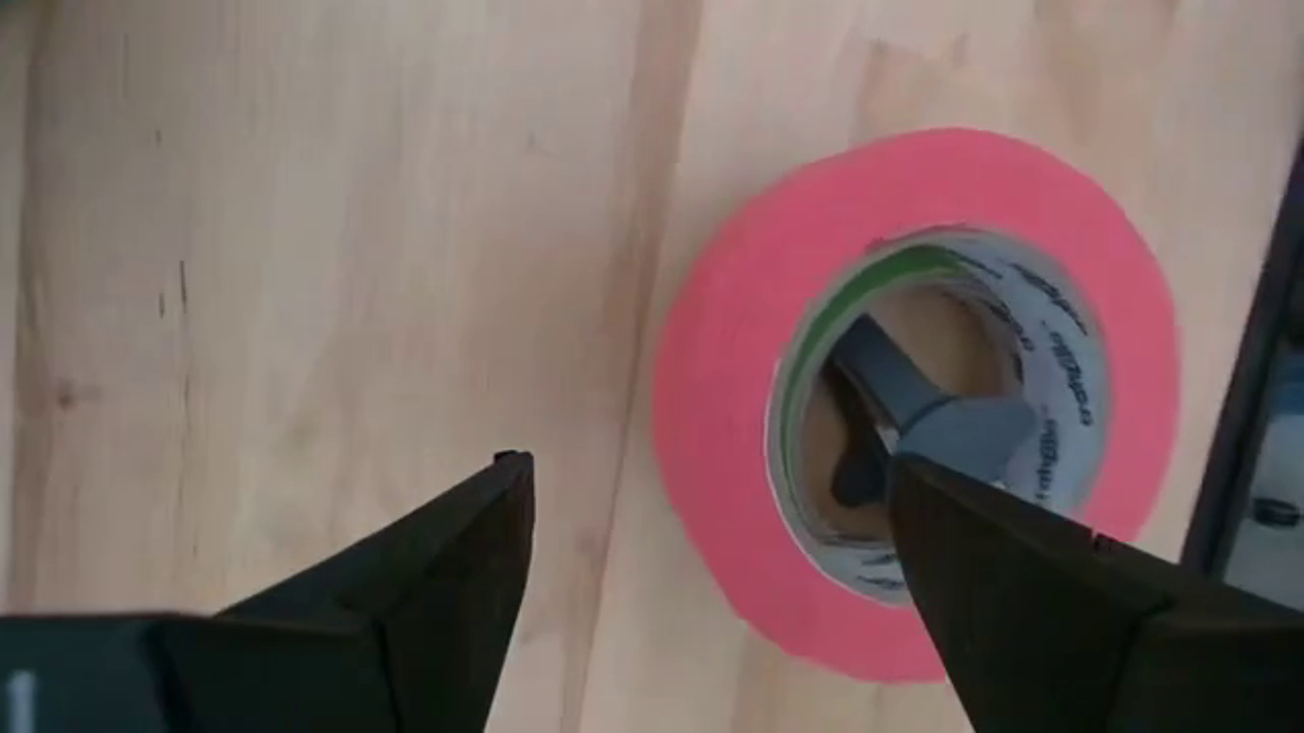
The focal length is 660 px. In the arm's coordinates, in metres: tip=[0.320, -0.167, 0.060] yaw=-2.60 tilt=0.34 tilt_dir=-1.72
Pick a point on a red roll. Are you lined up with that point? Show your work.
Red roll: pixel (718, 367)
Where the gripper would land: (688, 462)
Error right in the image ≈ 0.005 m
Error up in the image ≈ 0.018 m
Image right, in the arm's axes = (cos(yaw), sin(yaw)) = (cos(-2.60), sin(-2.60)) = (-0.857, -0.516)
Image up, in the arm's axes = (-sin(yaw), cos(yaw)) = (0.516, -0.857)
Move = error right × image right + error up × image up = 0.005 × (-0.857, -0.516) + 0.018 × (0.516, -0.857) = (0.005, -0.018) m
New position = tip + move = (0.320, -0.167) + (0.005, -0.018) = (0.325, -0.185) m
Length of the move = √(0.005² + (-0.018)²) = 0.019 m
Lined up (within 0.02 m)? 0.019 < 0.02, so yes
